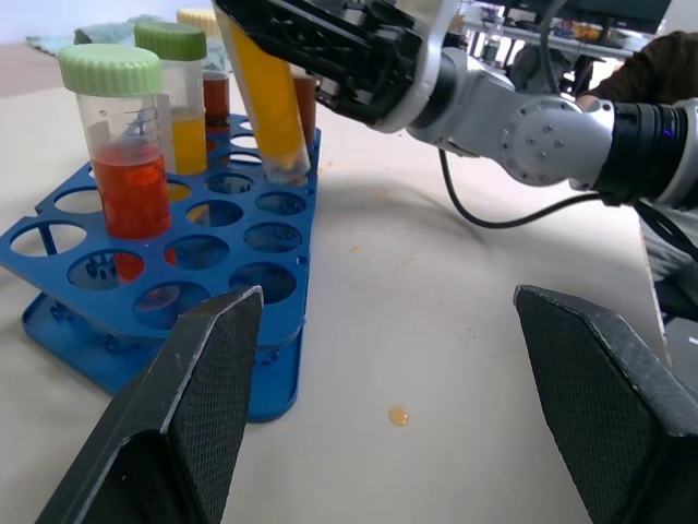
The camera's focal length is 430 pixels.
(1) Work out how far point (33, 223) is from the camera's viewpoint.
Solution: 20.2cm
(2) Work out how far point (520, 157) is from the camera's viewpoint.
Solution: 28.8cm
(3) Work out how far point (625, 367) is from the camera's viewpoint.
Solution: 6.5cm
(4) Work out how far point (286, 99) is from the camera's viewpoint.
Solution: 24.0cm
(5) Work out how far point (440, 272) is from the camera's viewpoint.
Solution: 28.8cm
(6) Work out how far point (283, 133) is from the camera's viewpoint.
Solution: 25.2cm
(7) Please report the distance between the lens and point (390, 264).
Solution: 28.8cm
